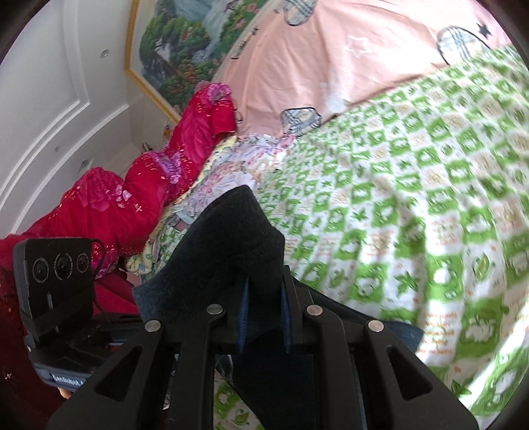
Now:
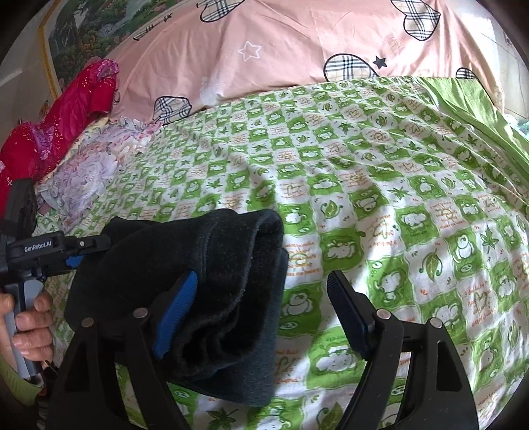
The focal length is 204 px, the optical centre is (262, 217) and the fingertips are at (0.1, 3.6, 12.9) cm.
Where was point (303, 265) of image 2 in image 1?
[438, 342]
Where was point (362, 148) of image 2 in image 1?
[511, 162]
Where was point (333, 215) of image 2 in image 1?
[483, 277]
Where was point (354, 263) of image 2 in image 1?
[485, 351]
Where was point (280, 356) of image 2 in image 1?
out of view
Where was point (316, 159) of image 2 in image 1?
[466, 180]
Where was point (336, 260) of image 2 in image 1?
[472, 343]
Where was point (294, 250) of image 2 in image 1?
[435, 321]
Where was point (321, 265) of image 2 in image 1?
[455, 347]
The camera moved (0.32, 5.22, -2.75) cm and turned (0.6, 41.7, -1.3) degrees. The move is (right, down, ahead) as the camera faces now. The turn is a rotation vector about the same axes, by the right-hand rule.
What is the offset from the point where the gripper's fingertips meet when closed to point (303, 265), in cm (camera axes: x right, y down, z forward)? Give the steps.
Match in image 1: (438, 342)
Lens distortion: too large to triangulate
Estimated depth ≈ 17.1 cm
Right of the camera ≈ 3.6 cm
Down from the camera ≈ 4.1 cm
From the fingertips = (right, down, depth) - fingertips = (3.6, 4.1, 17.1) - (0.1, 3.6, 12.9) = (3.5, 0.5, 4.2) cm
Between the fingers? no
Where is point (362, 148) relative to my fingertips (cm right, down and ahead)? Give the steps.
Match in image 1: (511, 162)
Lens distortion: too large to triangulate
Estimated depth ≈ 27.4 cm
Right of the camera ≈ 15.5 cm
Down from the camera ≈ -10.7 cm
From the fingertips = (right, down, depth) - fingertips = (15.5, -10.7, 27.4) - (0.1, 3.6, 12.9) = (15.4, -14.3, 14.5) cm
Between the fingers? no
